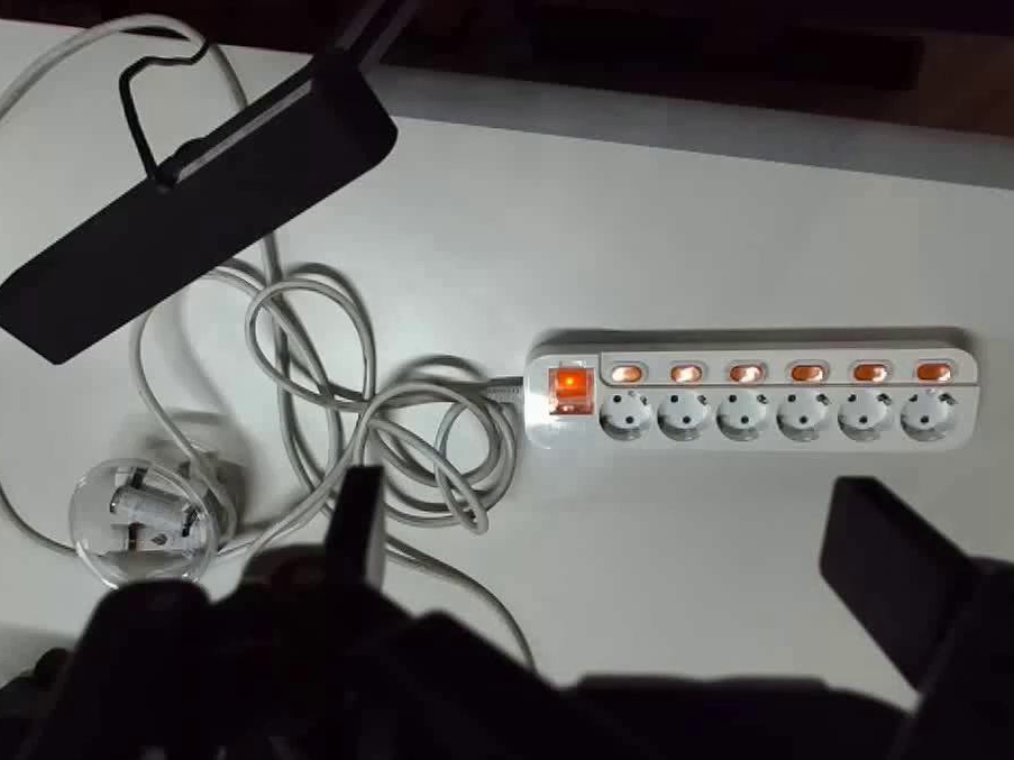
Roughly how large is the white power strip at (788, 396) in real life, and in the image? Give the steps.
Real size ≈ 31.5 cm
Edges: (524, 396), (978, 396)
Apparent size = 978 - 524 = 454 px
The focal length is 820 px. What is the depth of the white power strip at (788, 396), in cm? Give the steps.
Depth = focal length · real size / apparent size = 820 · 31.5 / 454 = 56.9 cm
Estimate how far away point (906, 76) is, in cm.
136.3
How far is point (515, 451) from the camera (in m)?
0.631
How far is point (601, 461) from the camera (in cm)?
65.7
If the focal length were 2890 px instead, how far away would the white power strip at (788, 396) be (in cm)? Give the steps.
Depth = focal length · real size / apparent size = 2890 · 31.5 / 454 = 200.5 cm
